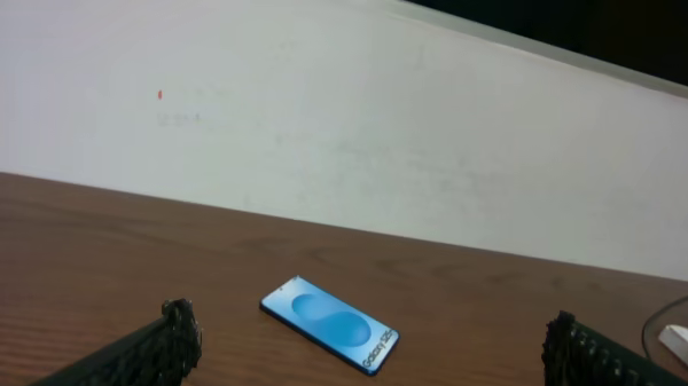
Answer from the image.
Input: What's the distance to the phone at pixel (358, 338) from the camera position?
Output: Around 411 mm.
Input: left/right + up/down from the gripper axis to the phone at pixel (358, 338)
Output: 12 mm left, then 239 mm down.
